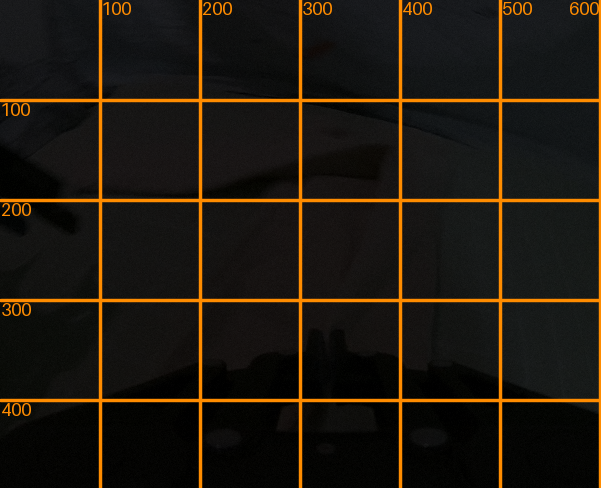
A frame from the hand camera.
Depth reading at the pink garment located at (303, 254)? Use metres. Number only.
0.288
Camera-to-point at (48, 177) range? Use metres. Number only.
0.192
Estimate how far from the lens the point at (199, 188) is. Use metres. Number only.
0.374
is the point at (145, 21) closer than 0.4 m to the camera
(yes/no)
no
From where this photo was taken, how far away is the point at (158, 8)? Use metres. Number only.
0.586
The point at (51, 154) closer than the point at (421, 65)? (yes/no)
yes
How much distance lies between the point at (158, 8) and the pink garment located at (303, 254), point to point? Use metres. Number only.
0.681
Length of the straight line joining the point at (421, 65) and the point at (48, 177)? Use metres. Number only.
0.552
